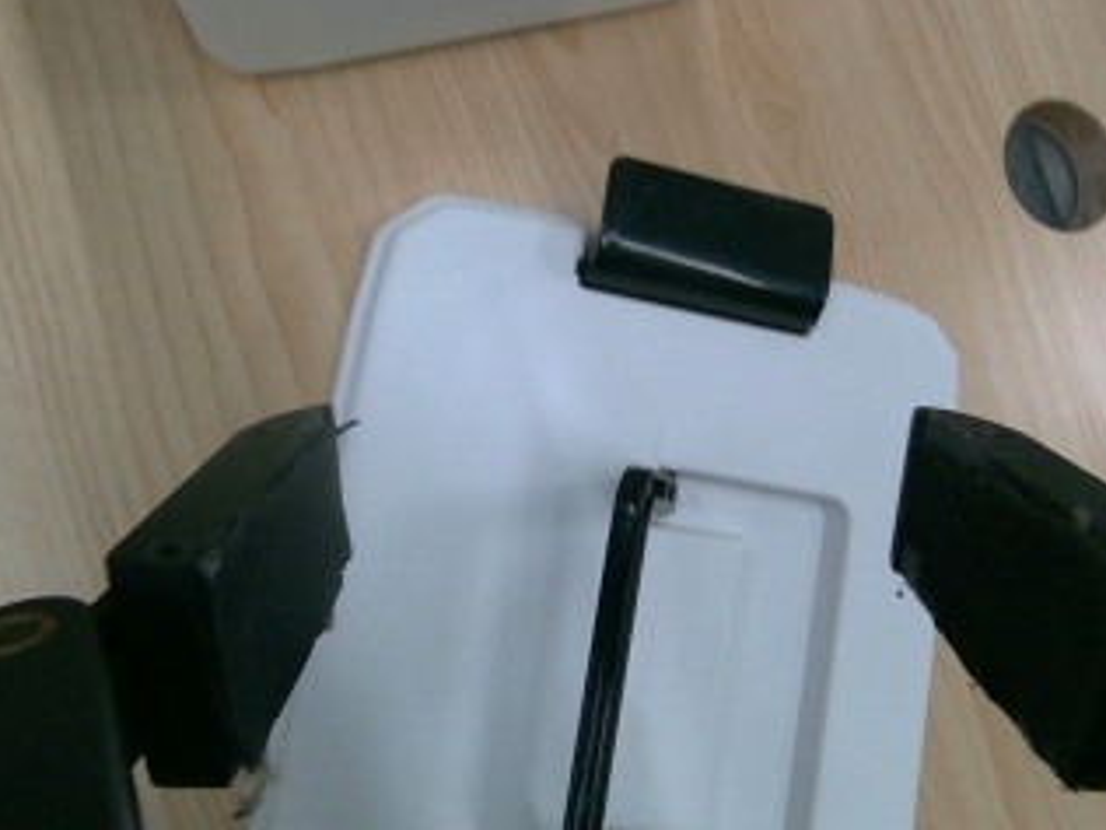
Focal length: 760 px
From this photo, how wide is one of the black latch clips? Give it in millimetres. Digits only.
36
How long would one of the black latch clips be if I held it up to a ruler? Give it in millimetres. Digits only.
64
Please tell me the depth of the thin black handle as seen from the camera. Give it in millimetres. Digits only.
176
